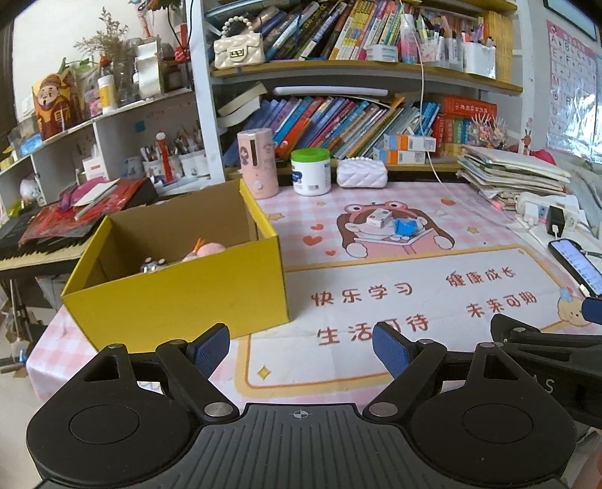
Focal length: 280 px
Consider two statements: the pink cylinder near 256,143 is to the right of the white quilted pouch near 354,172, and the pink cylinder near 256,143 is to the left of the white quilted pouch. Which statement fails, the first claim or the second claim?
the first claim
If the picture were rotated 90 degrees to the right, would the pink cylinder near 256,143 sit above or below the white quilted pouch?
above
